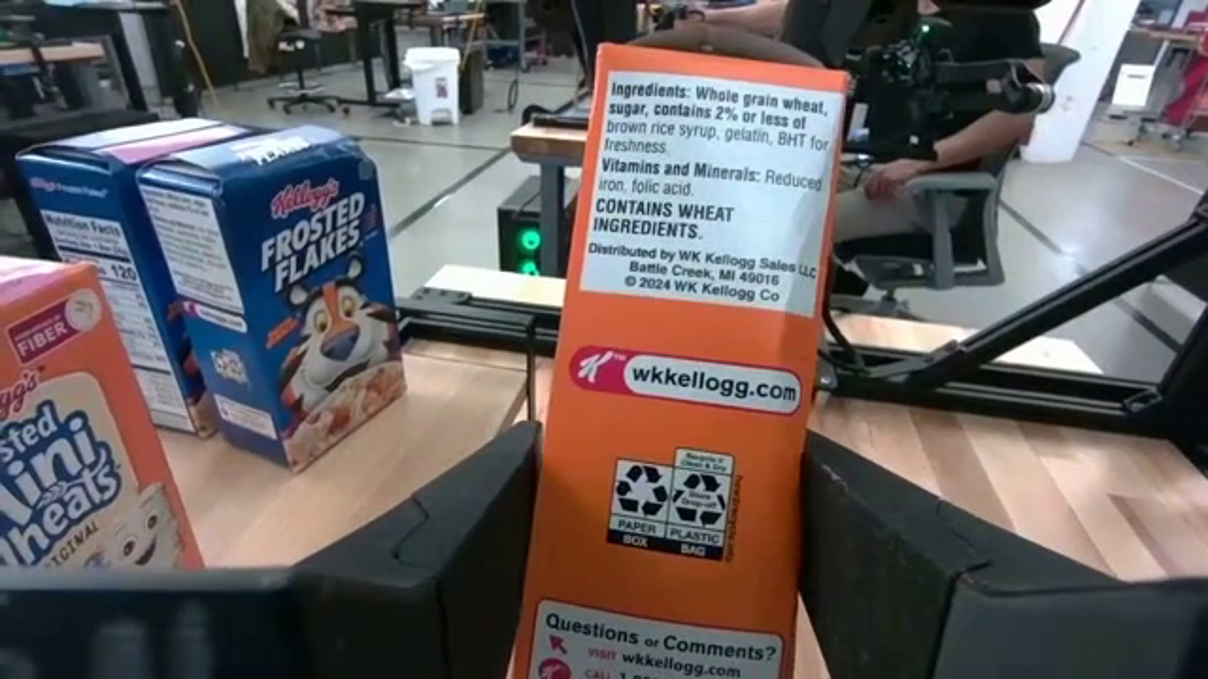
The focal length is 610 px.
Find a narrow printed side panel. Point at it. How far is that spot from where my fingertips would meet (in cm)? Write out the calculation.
Where the fingertips would meet: pixel (664, 451), depth ≈ 11.0 cm
Narrow printed side panel: pixel (576, 510), depth ≈ 9.0 cm
Forward = object depth - fingertip depth = 9.0 - 11.0 = -2.0 cm
Right of the fingertips ≈ -1.5 cm
Down from the fingertips ≈ 0.5 cm
Distance = √(forward² + right² + down²) = √((-2.0)² + (-1.5)² + 0.5²) = 2.5 cm
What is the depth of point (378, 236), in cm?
26.6
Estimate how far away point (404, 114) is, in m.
5.615
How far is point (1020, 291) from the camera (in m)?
2.740
